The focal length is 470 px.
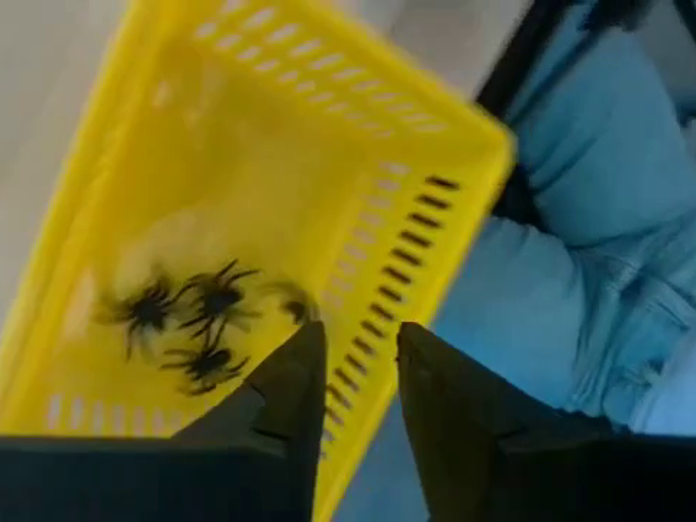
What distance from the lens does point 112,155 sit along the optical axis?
0.144m

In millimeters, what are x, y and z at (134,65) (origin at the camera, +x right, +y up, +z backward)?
(-48, 43, -102)

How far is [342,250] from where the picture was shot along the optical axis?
19.1 centimetres

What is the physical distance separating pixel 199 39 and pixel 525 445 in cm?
14.1

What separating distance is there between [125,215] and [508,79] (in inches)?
6.63

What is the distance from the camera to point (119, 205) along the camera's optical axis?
0.493 ft

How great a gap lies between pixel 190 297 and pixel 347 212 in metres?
0.069

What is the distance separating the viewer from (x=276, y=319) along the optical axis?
19.1cm

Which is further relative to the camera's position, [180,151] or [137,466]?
[180,151]

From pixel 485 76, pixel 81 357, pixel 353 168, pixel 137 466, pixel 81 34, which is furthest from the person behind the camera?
pixel 485 76

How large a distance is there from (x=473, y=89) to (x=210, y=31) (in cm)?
11.8

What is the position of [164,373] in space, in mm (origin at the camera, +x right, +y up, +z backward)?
(-70, -43, -174)

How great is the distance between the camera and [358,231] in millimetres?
188

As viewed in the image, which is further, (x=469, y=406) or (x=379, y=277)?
(x=379, y=277)

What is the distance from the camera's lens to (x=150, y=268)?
0.161 metres

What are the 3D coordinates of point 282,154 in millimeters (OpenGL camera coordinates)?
(-24, 39, -171)

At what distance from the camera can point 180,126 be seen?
15.1cm

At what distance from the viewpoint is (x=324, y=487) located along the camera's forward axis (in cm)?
16.8

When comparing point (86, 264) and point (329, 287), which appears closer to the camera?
point (86, 264)

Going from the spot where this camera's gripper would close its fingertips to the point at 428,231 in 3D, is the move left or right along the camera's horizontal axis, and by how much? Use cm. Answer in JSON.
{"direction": "right", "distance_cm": 2.3}

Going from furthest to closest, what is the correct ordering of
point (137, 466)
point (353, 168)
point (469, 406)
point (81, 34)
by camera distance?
1. point (353, 168)
2. point (81, 34)
3. point (469, 406)
4. point (137, 466)

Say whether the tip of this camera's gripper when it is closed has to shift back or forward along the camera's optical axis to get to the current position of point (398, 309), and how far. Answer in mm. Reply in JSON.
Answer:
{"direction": "forward", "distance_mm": 54}

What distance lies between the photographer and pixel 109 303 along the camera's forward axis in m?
0.158

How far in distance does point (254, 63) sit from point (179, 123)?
0.103 feet

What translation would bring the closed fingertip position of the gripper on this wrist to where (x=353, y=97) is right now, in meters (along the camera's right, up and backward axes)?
(-0.003, 0.071, -0.039)

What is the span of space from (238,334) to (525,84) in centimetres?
16.4

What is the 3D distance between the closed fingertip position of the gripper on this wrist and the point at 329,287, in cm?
8.6
